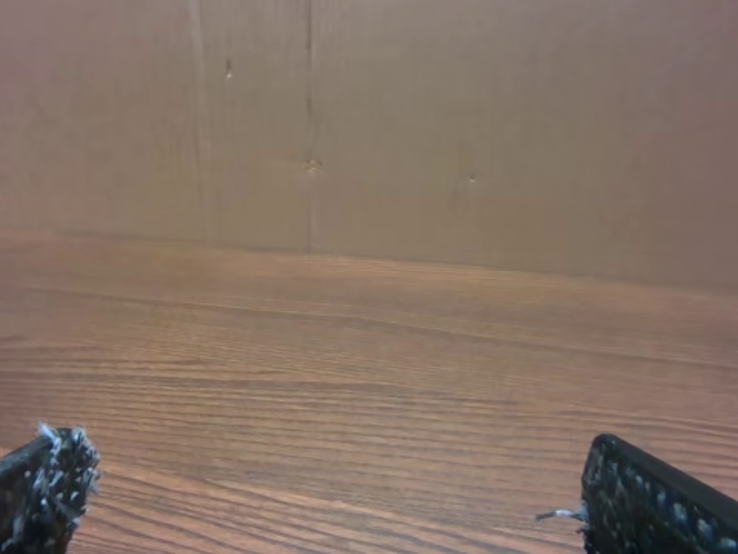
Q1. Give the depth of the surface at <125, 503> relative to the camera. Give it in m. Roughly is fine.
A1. 0.29 meters

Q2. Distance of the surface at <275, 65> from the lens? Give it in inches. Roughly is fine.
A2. 23 inches

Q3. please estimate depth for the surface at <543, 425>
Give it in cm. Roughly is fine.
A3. 37 centimeters

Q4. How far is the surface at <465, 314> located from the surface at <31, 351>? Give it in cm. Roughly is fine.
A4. 41 centimeters

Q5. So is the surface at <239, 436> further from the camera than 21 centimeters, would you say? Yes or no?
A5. Yes

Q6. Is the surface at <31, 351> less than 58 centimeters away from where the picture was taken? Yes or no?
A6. Yes

